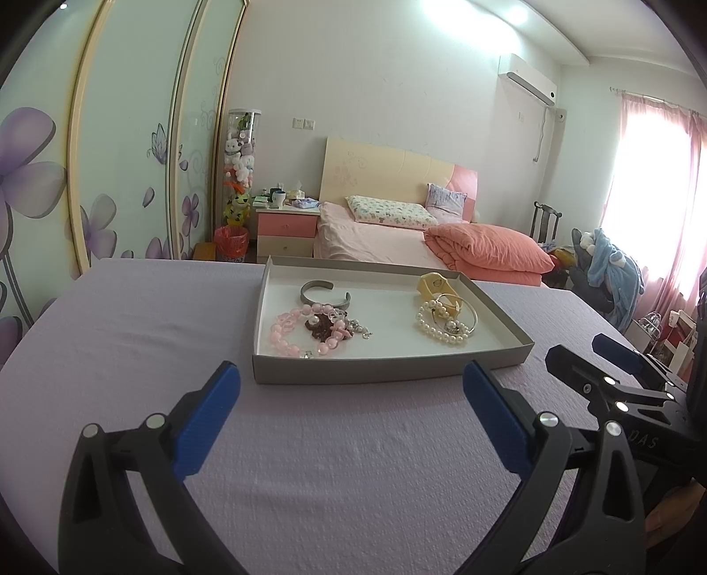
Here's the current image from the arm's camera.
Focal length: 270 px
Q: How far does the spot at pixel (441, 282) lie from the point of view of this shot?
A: ~16 inches.
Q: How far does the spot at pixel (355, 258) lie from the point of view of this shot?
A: ~51 inches.
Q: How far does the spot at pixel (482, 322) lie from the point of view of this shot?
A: ~15 inches.
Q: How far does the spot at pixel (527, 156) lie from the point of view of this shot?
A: ~94 inches.
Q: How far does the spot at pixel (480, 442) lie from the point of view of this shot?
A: ~8 inches.
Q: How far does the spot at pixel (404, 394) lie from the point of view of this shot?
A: ~10 inches.
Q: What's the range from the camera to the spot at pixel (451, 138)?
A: ~85 inches.
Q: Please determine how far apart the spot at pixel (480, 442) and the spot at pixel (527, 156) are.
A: ~132 inches.
